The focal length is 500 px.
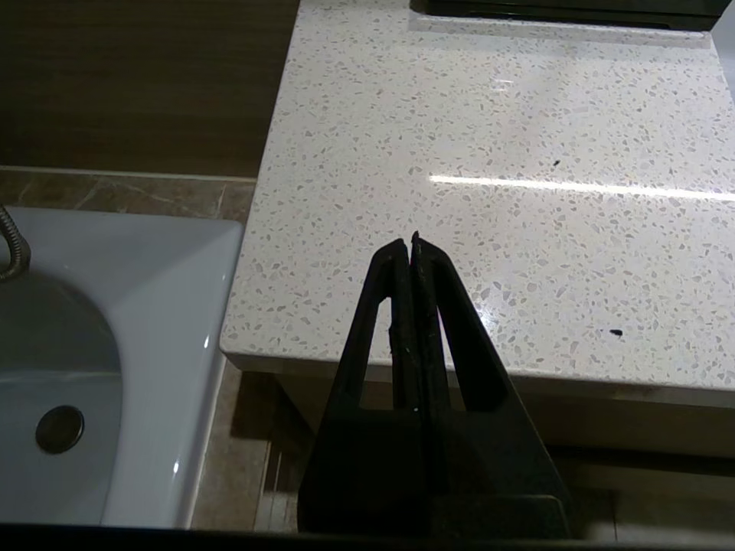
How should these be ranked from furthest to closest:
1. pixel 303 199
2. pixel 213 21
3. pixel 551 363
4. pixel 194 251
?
pixel 194 251 > pixel 213 21 > pixel 303 199 > pixel 551 363

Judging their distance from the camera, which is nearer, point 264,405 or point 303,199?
point 303,199

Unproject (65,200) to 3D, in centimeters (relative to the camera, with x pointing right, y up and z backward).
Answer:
(-38.7, 9.6, -63.1)

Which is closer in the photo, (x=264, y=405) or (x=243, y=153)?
(x=264, y=405)

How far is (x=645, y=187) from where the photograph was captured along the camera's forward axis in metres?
0.31

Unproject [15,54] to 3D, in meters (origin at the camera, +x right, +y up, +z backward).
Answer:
(-0.352, 0.221, -0.493)

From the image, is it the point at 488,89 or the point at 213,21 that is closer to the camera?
the point at 488,89

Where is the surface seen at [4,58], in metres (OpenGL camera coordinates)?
(-0.368, 0.220, -0.500)

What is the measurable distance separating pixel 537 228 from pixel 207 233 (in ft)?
1.30

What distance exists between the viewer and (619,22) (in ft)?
1.22

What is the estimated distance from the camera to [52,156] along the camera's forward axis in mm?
629

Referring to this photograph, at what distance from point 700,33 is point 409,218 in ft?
0.91

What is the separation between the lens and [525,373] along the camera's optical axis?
0.26m

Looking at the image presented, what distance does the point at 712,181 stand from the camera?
0.31 m

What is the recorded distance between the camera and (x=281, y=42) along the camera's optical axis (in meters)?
0.45

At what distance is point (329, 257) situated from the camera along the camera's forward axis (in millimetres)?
291

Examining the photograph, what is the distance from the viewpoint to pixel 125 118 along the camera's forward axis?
0.56 m

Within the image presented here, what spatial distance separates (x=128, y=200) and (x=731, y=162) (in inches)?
24.51

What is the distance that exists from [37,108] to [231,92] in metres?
0.24

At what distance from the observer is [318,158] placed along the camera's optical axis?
0.32 meters

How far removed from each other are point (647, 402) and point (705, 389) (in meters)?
0.03

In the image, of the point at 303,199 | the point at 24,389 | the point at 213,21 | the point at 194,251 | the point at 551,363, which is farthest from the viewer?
the point at 24,389

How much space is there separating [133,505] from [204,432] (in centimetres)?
8.5
